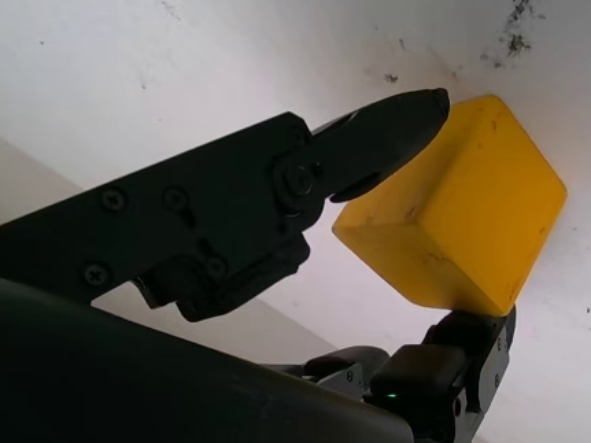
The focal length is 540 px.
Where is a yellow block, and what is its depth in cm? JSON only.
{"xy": [455, 228], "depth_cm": 14.8}
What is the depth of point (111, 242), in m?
0.074
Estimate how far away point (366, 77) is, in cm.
18.0
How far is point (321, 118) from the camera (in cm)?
21.9
